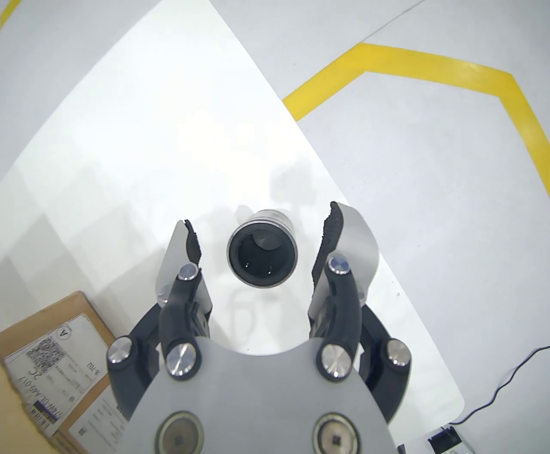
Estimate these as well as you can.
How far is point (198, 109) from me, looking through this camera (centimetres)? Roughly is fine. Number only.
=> 20
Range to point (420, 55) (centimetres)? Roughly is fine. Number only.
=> 67
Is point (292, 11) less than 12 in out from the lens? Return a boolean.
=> False
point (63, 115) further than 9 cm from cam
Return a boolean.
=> True
